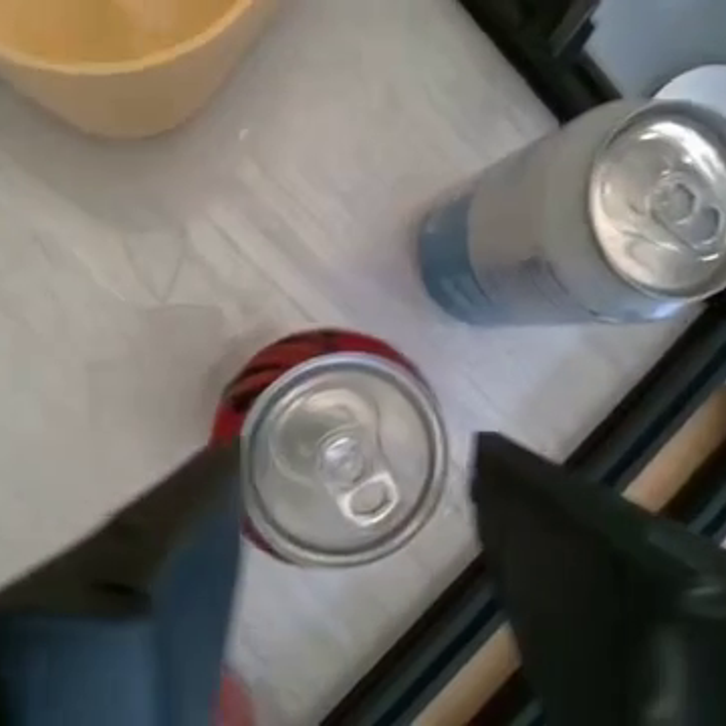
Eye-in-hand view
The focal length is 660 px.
- left or right for the silver-grey can at 628,212
- Right.
- From the wrist camera view, how far is the upright red soda can at 341,452 from the fingertips?
- 3.6 cm.
- How far does the TCP still need to travel forward to reach the level of the silver-grey can at 628,212?
- 8.4 cm.
